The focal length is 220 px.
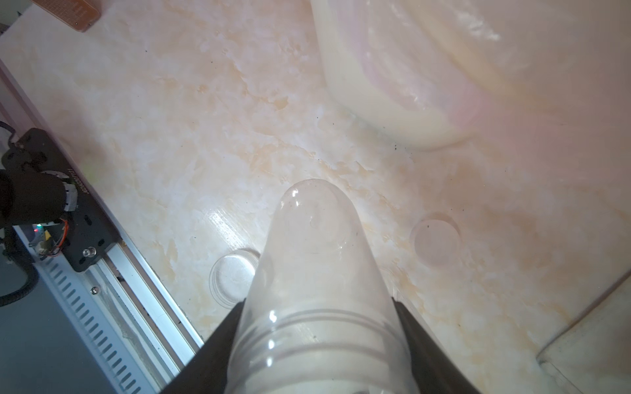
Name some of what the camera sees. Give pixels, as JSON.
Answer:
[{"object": "held jar", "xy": [314, 238]}]

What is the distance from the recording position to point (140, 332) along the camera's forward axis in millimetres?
299

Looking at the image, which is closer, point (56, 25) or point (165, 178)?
point (165, 178)

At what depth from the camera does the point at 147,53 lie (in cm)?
31.9

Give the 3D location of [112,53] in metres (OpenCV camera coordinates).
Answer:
(-0.300, -0.187, 0.322)

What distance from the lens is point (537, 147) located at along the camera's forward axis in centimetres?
27.2

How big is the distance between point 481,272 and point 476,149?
142 millimetres

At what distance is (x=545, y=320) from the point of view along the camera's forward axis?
0.263 metres

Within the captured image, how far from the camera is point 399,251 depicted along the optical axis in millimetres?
279

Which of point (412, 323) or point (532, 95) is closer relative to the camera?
point (412, 323)

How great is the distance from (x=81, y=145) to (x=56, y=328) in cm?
24.2

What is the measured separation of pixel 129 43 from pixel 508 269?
1.924 ft

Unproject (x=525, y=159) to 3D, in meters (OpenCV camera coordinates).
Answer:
(0.258, -0.036, 0.273)

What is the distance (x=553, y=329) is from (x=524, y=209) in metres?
0.135

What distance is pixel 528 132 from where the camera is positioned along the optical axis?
274 millimetres

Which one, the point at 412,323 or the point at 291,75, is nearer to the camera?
the point at 412,323

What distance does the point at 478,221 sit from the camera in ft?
0.898

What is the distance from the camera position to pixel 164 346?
29.9 centimetres
